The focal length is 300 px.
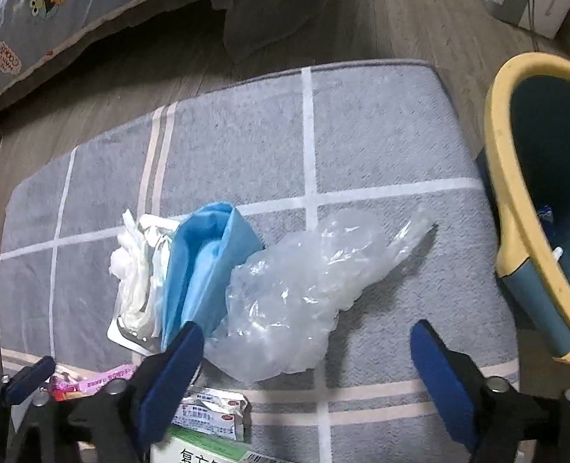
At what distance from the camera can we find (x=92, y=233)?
0.715ft

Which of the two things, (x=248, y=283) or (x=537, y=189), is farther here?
(x=537, y=189)

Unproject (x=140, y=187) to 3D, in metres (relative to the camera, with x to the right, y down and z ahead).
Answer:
(-0.117, -0.037, 0.217)

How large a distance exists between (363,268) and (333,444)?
107mm

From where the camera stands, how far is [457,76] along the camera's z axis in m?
0.455

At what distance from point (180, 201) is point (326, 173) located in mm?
105

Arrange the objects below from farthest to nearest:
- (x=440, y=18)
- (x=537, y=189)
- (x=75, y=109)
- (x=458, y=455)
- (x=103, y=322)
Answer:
(x=75, y=109) → (x=440, y=18) → (x=537, y=189) → (x=103, y=322) → (x=458, y=455)

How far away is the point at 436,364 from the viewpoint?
0.081 meters

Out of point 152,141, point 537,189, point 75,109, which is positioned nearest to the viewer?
point 152,141

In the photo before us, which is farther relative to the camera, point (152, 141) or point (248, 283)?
point (152, 141)

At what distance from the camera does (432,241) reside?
0.158 m

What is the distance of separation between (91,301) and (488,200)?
0.302 m

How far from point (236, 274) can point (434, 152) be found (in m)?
0.145

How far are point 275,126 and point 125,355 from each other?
0.202 meters

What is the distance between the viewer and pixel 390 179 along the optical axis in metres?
0.174

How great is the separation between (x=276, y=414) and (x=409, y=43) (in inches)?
26.58

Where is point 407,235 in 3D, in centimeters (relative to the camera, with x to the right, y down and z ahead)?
(7.0, 0.1, 15.9)

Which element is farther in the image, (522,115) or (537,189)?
(537,189)

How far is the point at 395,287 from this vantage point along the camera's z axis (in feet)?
0.515

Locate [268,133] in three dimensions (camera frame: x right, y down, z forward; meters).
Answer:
(-0.012, -0.070, 0.204)

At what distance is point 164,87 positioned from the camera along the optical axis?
0.583 meters

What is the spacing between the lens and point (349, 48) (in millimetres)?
516

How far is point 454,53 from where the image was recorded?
0.473 meters
